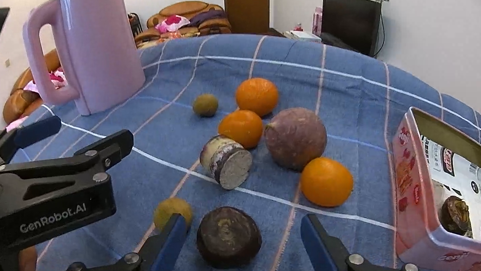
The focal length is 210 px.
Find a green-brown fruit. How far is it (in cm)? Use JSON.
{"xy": [206, 104], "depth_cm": 21.8}
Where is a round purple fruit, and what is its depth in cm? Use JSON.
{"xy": [295, 138], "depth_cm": 14.3}
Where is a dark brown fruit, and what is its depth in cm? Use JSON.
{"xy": [229, 237], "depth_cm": 11.1}
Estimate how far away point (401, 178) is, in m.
0.144
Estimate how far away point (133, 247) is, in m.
0.124
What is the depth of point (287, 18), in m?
2.751
